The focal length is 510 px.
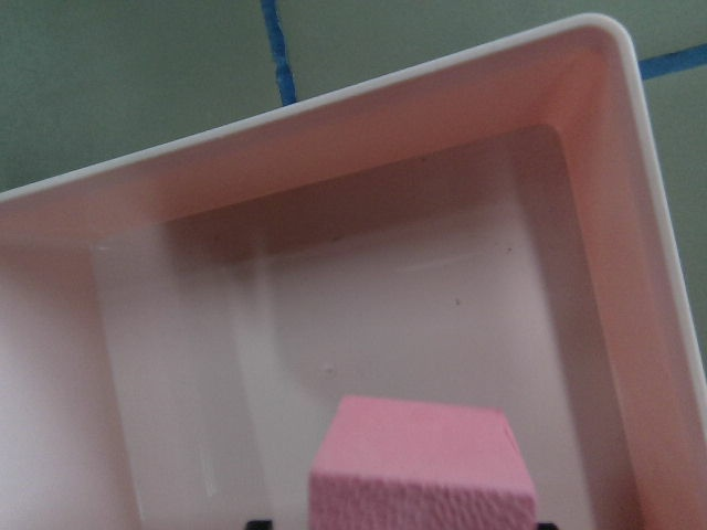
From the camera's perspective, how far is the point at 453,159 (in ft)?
0.922

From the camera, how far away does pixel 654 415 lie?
0.683 ft

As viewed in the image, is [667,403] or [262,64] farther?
[262,64]

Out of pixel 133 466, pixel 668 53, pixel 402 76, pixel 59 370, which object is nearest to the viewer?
pixel 402 76

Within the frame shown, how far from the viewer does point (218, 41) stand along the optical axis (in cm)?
32.0

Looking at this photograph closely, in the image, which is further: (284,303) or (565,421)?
(284,303)

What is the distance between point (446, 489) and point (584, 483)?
18.7 centimetres

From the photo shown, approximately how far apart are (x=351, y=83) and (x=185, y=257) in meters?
0.150

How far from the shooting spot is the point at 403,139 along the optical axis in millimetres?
253

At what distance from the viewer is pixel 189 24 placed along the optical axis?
0.325m

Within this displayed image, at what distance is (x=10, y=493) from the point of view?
0.878ft

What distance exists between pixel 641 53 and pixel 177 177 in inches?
9.48

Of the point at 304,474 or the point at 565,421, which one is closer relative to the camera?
the point at 565,421

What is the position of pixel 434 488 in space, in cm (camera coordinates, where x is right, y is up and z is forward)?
(1.9, -5.3, 12.0)

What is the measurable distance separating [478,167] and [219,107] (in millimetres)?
165

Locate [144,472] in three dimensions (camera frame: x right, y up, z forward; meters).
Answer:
(-0.140, -0.139, 0.339)

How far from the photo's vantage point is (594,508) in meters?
0.265

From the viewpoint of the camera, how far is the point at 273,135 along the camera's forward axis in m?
0.215

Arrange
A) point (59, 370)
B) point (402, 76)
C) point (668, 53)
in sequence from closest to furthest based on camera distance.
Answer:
1. point (402, 76)
2. point (668, 53)
3. point (59, 370)

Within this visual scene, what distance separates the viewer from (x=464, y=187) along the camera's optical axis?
280 millimetres

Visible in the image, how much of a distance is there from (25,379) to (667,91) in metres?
0.377

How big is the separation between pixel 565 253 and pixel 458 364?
82 mm

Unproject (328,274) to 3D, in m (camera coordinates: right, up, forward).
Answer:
(-0.016, -0.007, 0.301)
